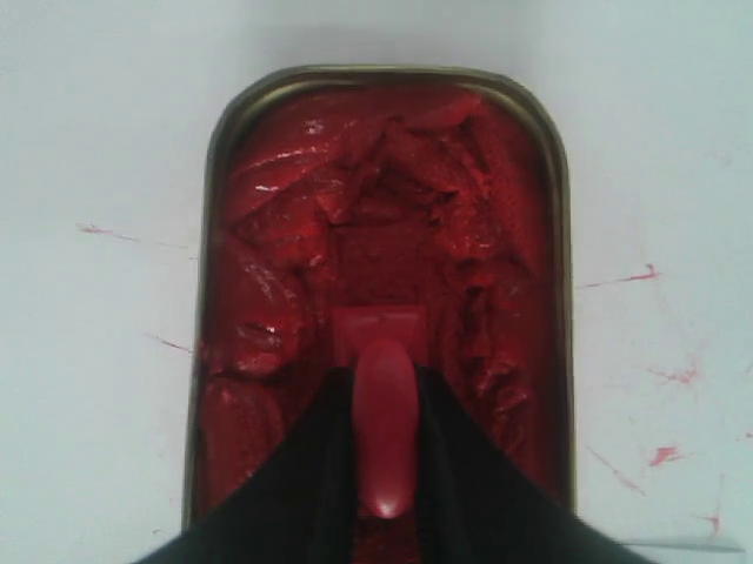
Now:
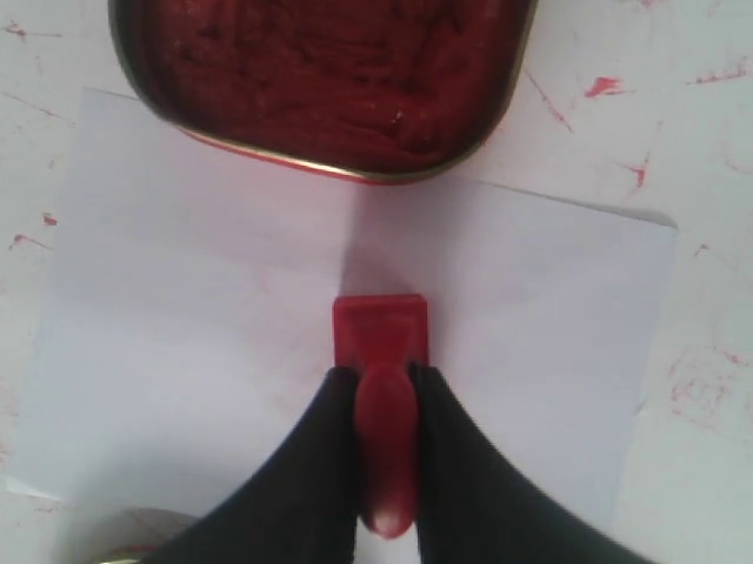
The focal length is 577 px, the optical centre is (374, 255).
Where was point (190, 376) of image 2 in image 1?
out of view
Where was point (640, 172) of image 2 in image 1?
[714, 519]
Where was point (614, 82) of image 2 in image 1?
[673, 449]
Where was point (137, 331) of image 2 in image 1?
out of view
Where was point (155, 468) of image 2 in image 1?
out of view
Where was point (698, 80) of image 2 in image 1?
[747, 435]
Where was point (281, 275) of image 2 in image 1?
out of view
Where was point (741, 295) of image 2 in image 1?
out of view
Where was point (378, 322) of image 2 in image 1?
out of view
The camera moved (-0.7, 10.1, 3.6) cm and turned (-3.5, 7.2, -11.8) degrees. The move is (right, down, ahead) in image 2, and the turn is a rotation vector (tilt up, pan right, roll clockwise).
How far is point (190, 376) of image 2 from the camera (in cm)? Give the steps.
Match in image 1: out of view, so can't triangulate
Depth ≈ 14.6 cm
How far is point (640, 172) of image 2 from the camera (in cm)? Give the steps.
Match in image 1: (714, 519)
Lens distortion: small
With the camera's turn undone = (714, 519) rotated by (3.5, -7.2, 11.8) degrees = (564, 515)
Parallax in y = 515 - 172 = 343 px
Pixels from centre = 515 - 255 = 260 px
Depth = (focal length * move down - pixels from centre * move ahead) / parallax = (577 * 10.1 - 260 * 3.6) / 343 = (5827.7 - 936) / 343 = 4891.7 / 343 = 14.3 cm
